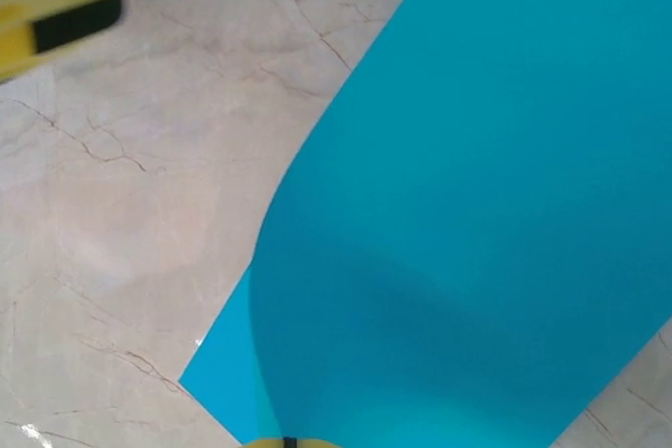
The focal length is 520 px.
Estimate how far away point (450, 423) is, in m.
0.14
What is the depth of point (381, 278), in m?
0.15
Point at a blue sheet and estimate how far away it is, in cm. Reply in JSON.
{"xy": [490, 222], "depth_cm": 13.5}
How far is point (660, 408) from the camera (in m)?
0.12
